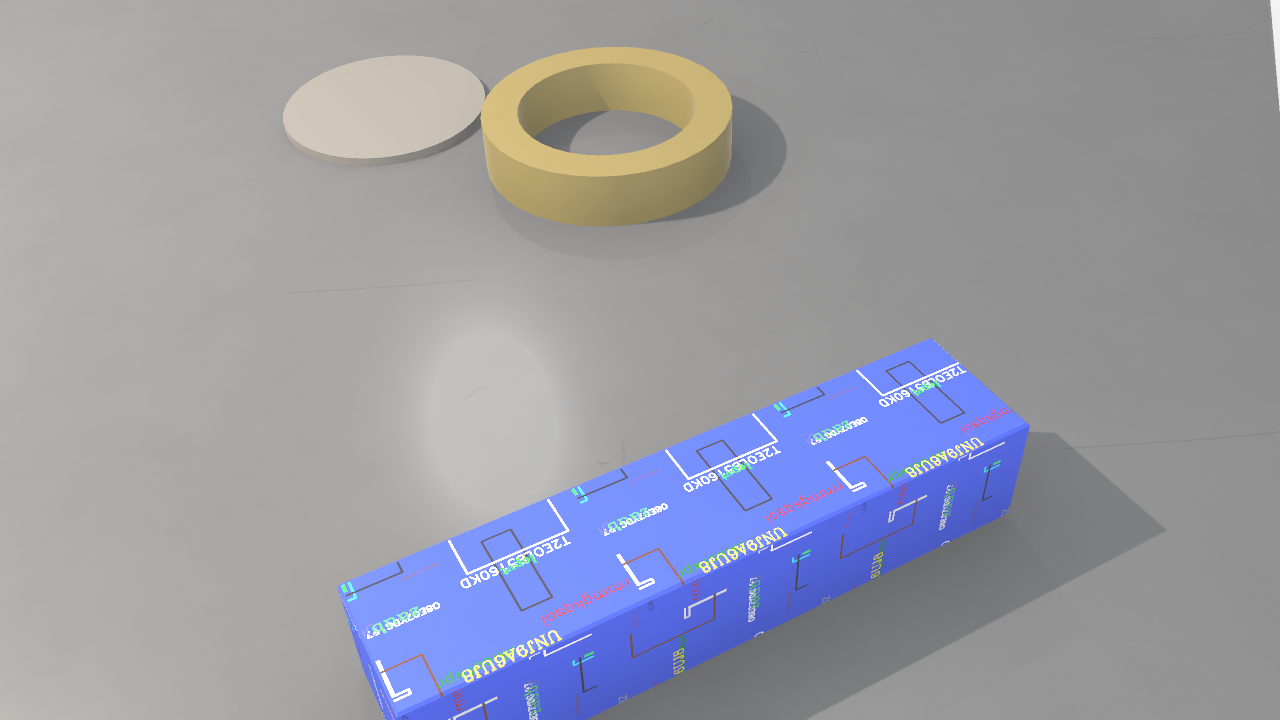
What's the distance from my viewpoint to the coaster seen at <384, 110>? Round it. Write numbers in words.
Fifty-seven centimetres
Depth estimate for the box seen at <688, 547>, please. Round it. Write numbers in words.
Thirty-three centimetres
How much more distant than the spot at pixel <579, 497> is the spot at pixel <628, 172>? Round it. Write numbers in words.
Fifteen centimetres
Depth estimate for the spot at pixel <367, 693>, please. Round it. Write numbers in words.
Thirty-four centimetres
